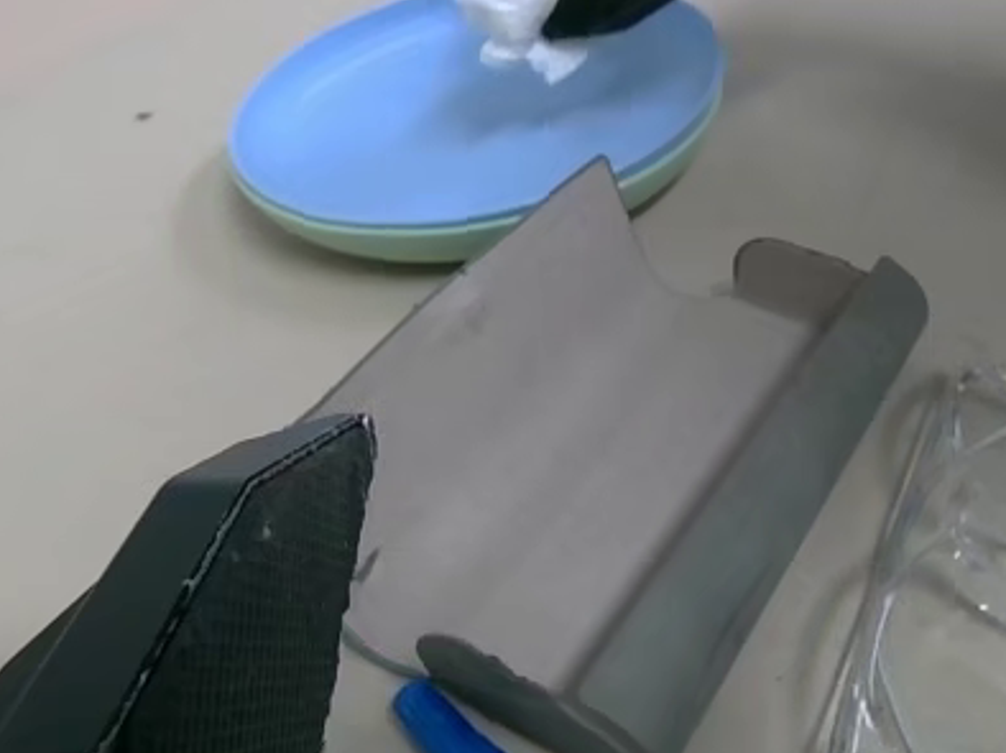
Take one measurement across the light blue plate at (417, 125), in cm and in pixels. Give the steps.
True size ≈ 18.6 cm
Opposite edges: (236, 125), (705, 125)
Apparent size = 705 − 236 = 469 px
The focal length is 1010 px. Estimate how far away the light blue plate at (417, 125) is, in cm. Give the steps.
Depth = focal length × true size ÷ apparent size = 1010 × 18.6 ÷ 469 = 40.1 cm
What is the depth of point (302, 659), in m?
0.083
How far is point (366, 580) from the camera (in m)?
0.253
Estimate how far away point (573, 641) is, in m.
0.227
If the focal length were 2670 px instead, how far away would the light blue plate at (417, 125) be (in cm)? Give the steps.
Depth = focal length × true size ÷ apparent size = 2670 × 18.6 ÷ 469 = 105.9 cm
